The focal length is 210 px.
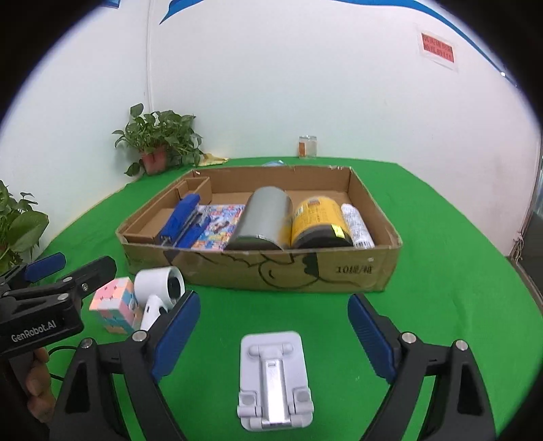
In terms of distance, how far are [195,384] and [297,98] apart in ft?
3.54

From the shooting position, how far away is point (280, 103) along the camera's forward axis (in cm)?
87.4

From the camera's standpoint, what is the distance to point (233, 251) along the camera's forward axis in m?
0.24

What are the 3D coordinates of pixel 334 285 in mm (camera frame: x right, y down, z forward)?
(81, 67, 260)

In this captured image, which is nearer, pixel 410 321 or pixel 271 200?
pixel 410 321

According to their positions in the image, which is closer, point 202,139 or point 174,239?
point 174,239

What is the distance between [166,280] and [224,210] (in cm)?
20.7

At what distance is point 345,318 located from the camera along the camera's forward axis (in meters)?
0.23

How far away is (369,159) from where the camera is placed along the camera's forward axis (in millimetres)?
955

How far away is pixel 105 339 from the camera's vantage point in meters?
0.20

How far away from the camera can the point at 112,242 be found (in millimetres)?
409

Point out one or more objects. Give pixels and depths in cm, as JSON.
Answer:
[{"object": "folded white stand", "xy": [273, 377], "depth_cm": 15.9}, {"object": "cardboard box", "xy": [292, 268], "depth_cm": 24.8}, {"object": "green bench", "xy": [441, 271], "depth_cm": 27.1}, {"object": "blue stapler", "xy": [185, 221], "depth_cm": 31.7}, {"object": "white tube", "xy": [356, 226], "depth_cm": 30.3}]

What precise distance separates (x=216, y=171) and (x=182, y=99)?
72.5cm

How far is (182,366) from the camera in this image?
18.6 centimetres

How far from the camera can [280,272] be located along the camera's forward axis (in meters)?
0.25

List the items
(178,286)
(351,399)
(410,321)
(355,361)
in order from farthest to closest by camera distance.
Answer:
(178,286), (410,321), (355,361), (351,399)

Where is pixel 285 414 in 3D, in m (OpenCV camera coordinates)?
(0.012, 0.150, 0.127)

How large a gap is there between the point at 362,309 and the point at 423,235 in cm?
39.3
